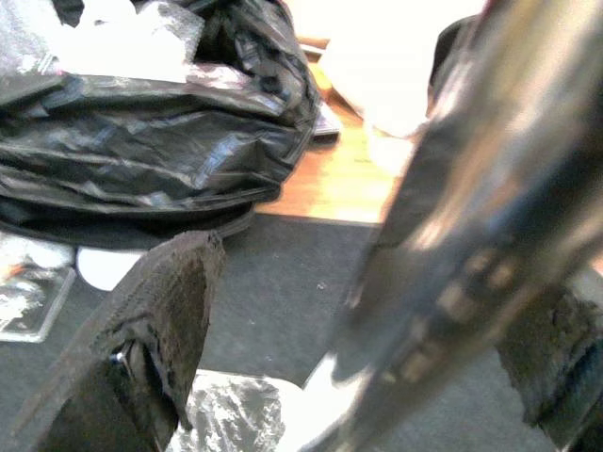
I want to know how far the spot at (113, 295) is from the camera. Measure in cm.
approximately 7.3 centimetres
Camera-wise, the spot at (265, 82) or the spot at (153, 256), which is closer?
the spot at (153, 256)
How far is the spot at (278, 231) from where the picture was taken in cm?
approximately 59.0 centimetres
